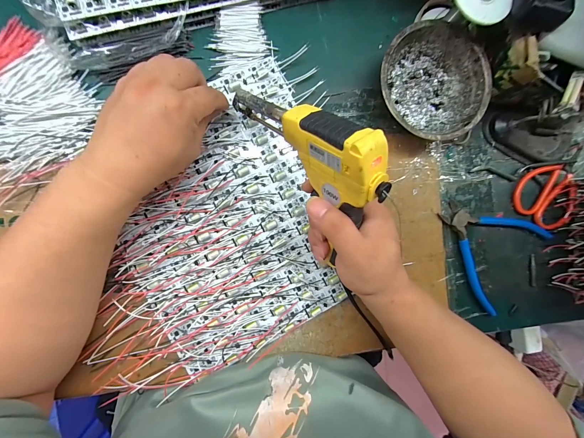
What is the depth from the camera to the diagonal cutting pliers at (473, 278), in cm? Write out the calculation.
Edge pixels: (450, 203), (495, 315)
Physical span parallel to the image plane ~ 15.4 cm
Span in pixels = sqrt((495 - 450)**2 + (315 - 203)**2) = 121 px
Focal length ~ 250 px
Depth = focal length * physical span / span in pixels = 250 * 15.4 / 121 = 31.8 cm
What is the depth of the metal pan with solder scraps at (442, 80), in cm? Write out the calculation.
Edge pixels: (435, 19), (435, 140)
Physical span parallel to the image plane ~ 14.3 cm
Span in pixels = 140 - 19 = 121 px
Depth = focal length * physical span / span in pixels = 250 * 14.3 / 121 = 29.5 cm
